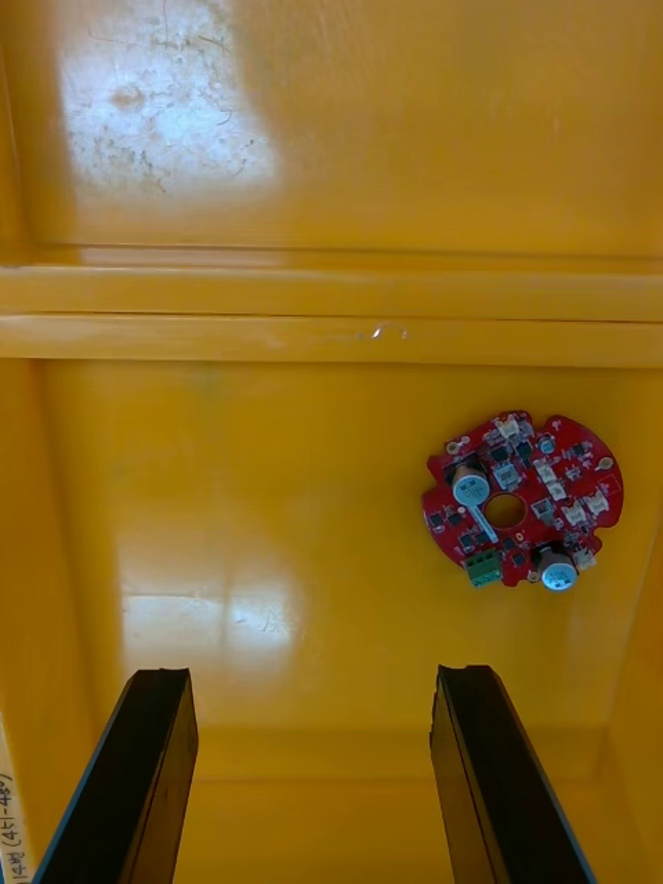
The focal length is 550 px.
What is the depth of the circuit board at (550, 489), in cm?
25.2
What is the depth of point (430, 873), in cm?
29.0
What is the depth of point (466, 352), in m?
0.180
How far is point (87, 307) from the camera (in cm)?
17.5
